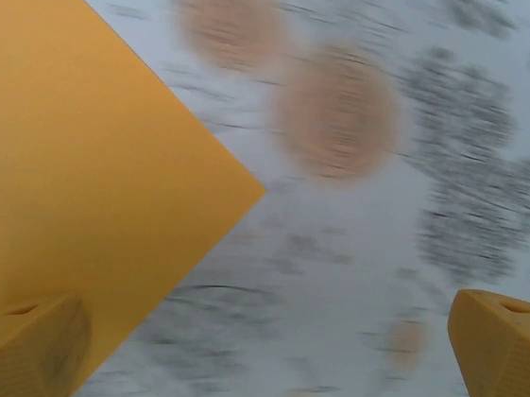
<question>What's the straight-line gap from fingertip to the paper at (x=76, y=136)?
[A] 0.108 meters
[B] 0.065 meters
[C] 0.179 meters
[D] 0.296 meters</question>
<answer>B</answer>
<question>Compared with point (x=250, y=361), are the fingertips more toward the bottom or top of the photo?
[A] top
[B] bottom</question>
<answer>A</answer>
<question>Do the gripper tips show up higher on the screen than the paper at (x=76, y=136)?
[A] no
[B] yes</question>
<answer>A</answer>
